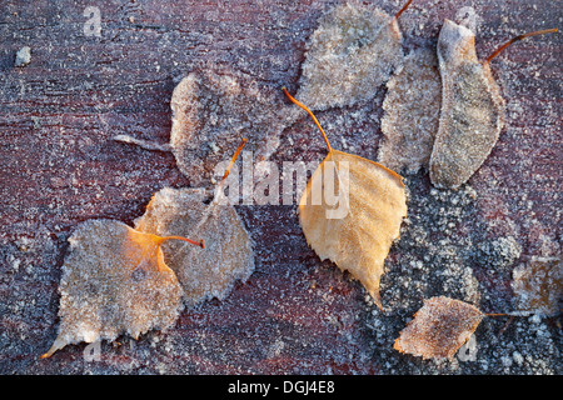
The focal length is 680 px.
physical length of the leaf stem near (518, 39) (centimetres): 2.0
the brown aspen leaf near (352, 214) depth (centimetres): 16.7
the brown aspen leaf near (352, 214) physical width (centimetres): 2.6
the brown aspen leaf near (352, 214) maximum length (centimetres): 5.9
width (the leaf stem near (518, 39)) (centimetres): 0.1
